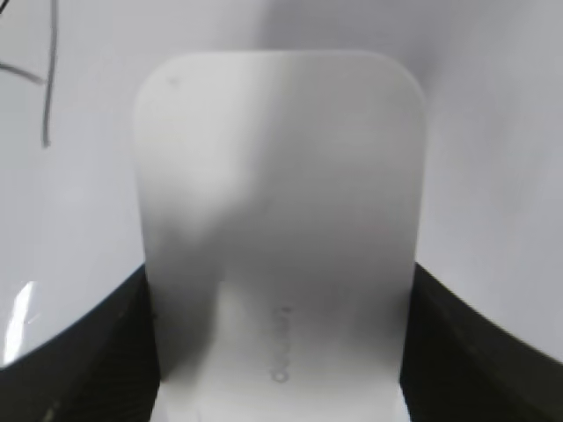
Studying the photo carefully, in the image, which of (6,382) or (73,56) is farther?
(73,56)

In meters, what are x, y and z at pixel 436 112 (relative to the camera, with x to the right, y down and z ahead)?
(0.078, -0.042, 0.221)

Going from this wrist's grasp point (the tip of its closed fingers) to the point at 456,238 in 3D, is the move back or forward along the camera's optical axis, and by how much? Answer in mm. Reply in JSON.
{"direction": "forward", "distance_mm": 110}

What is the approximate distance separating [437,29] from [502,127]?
0.06 metres

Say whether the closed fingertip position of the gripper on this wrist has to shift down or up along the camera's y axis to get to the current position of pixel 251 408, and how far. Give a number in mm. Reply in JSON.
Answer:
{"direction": "down", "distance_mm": 29}

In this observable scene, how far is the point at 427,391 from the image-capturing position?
0.09 metres

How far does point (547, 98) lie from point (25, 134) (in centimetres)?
27.4

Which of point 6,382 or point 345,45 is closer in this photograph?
point 6,382

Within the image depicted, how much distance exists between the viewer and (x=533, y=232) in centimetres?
22.8

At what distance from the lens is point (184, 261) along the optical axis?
0.10 metres

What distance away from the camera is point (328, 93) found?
0.291 feet

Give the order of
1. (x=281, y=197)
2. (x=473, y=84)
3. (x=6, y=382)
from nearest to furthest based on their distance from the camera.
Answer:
(x=6, y=382) → (x=281, y=197) → (x=473, y=84)

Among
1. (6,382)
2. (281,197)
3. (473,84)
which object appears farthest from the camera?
(473,84)

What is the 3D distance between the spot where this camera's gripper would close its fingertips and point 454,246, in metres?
0.14

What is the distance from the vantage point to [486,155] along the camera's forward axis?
223 millimetres

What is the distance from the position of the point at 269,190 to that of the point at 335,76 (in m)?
0.03

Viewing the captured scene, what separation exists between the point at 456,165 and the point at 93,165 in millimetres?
194

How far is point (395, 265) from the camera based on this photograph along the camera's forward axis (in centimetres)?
10.6

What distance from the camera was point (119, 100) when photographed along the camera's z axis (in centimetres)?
23.2

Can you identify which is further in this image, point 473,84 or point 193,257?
point 473,84

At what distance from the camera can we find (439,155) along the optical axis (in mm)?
225

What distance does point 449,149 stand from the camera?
0.22 meters

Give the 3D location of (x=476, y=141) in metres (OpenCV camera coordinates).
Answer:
(0.099, -0.027, 0.222)

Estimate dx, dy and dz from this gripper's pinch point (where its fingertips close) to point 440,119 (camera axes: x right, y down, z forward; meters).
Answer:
(0.081, -0.064, 0.100)

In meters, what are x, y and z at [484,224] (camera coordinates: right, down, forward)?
(0.106, 0.016, 0.229)

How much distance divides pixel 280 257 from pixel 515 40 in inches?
7.26

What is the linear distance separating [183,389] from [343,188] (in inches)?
2.57
